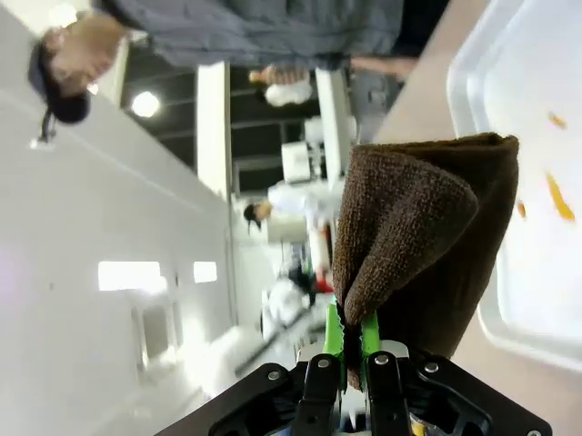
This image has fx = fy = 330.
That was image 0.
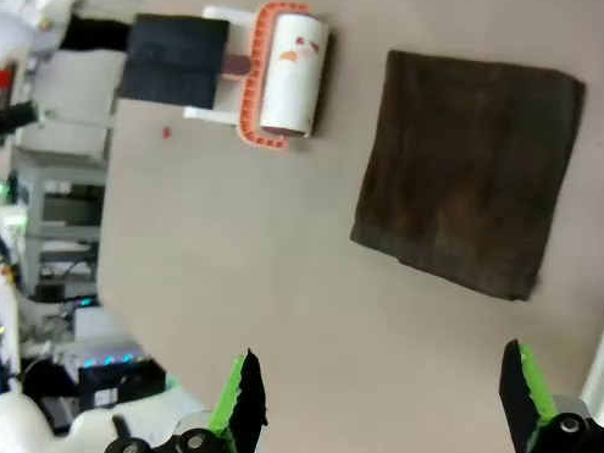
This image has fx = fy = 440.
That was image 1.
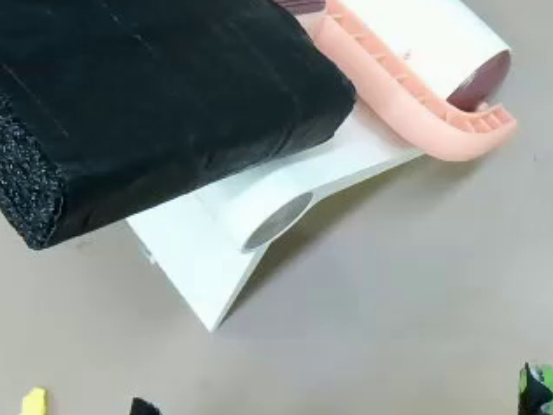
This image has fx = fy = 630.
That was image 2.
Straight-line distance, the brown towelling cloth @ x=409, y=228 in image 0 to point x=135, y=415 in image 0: 3.04m.
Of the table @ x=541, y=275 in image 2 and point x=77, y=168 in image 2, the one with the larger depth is the table @ x=541, y=275 in image 2.
